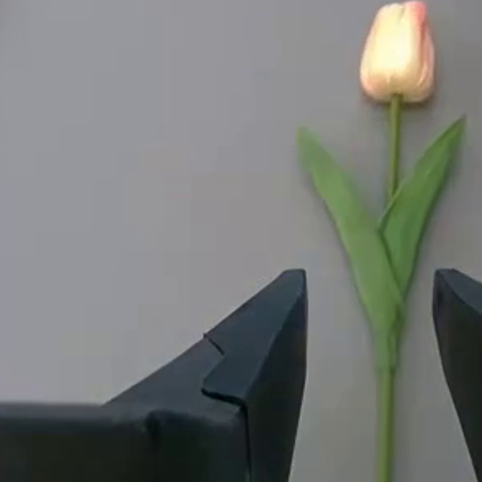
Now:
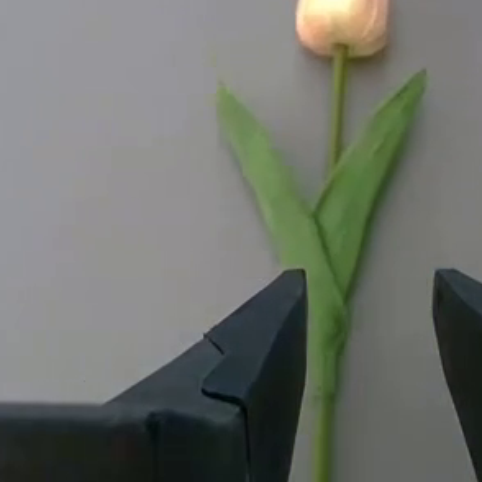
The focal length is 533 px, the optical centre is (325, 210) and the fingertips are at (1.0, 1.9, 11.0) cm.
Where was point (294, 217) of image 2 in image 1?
[363, 233]
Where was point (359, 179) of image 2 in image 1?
[414, 202]
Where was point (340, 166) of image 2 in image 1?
[398, 192]
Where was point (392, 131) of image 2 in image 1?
[439, 164]
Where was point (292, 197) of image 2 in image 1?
[362, 218]
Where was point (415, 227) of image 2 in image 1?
[457, 241]
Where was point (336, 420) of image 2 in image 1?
[398, 395]
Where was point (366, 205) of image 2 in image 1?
[419, 223]
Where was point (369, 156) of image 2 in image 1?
[421, 184]
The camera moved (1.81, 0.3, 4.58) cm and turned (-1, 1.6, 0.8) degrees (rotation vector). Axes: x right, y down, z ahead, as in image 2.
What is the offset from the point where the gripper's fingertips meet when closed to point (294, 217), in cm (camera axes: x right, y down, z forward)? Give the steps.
Same point in image 1: (363, 233)
Lens distortion: small
Without the rotation = (363, 233) rotated by (1, -1.6, -0.8) degrees = (348, 223)
Parallax in x = 348 - 294 = 54 px
Pixels from centre = 348 - 325 = 23 px
Depth = (focal length * move right - pixels from centre * move ahead) / parallax = (533 * 1.81 - 23 * 4.58) / 54 = (964.73 - 105.34) / 54 = 859.39 / 54 = 15.9 cm
Right of the camera = (x - centre x) * depth / focal length = (294 - 325) * 15.9 / 533 = -0.9 cm
Down from the camera = (y - centre y) * depth / focal length = (217 - 210) * 15.9 / 533 = 0.2 cm
Offset = (right, down, depth) - fingertips = (-0.9, 0.2, 15.9) - (1.0, 1.9, 11.0) = (-1.9, -1.7, 4.9) cm
Between the fingers? no
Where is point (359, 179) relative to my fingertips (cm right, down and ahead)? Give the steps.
Same point in image 1: (414, 202)
Lens distortion: small
Without the rotation = (414, 202) rotated by (1, -1.6, -0.8) degrees = (399, 192)
Parallax in x = 399 - 359 = 40 px
Pixels from centre = 399 - 325 = 74 px
Depth = (focal length * move right - pixels from centre * move ahead) / parallax = (533 * 1.81 - 74 * 4.58) / 40 = (964.73 - 338.92) / 40 = 625.81 / 40 = 15.6 cm
Right of the camera = (x - centre x) * depth / focal length = (359 - 325) * 15.6 / 533 = 1.0 cm
Down from the camera = (y - centre y) * depth / focal length = (179 - 210) * 15.6 / 533 = -0.9 cm
Offset = (right, down, depth) - fingertips = (1.0, -0.9, 15.6) - (1.0, 1.9, 11.0) = (0.0, -2.8, 4.6) cm
Between the fingers? no
